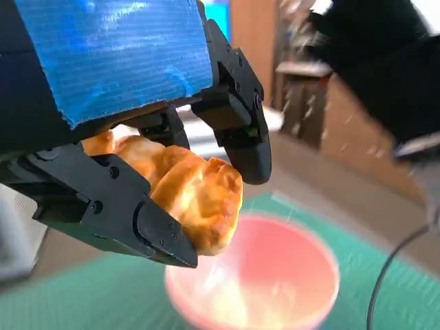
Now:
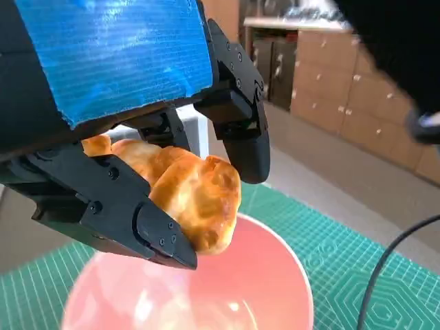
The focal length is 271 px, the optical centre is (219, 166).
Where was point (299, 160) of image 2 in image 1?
[328, 199]
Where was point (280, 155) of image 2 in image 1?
[308, 193]
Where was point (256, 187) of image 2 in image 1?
[287, 210]
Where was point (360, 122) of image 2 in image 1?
[391, 164]
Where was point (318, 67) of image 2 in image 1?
[348, 110]
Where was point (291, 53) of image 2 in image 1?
[321, 97]
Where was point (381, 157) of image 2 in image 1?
[414, 201]
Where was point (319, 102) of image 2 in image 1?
[349, 144]
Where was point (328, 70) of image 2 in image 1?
[358, 114]
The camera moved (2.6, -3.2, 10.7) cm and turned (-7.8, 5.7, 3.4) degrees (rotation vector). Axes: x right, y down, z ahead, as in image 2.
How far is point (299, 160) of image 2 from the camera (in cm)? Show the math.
Same point in image 1: (328, 199)
Lens distortion: small
Corrected for the turn = (328, 199) rotated by (7.8, -5.7, -3.4) degrees = (298, 156)
Shift in y = 156 - 160 = -4 px, too small to triangulate
Estimated depth ~ 206.5 cm
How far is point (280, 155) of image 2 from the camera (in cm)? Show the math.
Same point in image 1: (308, 193)
Lens distortion: small
Corrected for the turn = (308, 193) rotated by (7.8, -5.7, -3.4) degrees = (279, 151)
Shift in y = 151 - 155 = -4 px, too small to triangulate
Estimated depth ~ 214.1 cm
